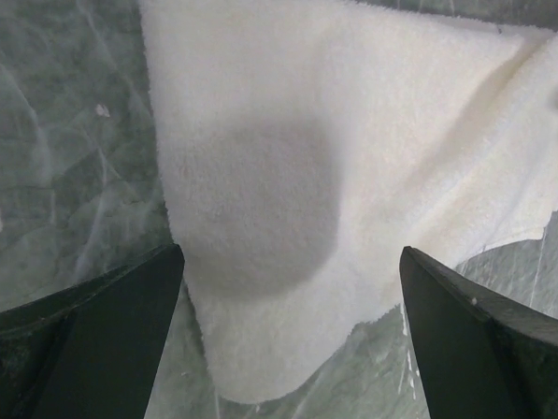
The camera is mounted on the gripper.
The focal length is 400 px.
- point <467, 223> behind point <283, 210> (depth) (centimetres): 5.7
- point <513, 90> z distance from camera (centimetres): 23.1
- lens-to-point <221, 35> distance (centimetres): 15.4
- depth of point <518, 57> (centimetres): 23.1
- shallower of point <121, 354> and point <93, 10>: point <121, 354>
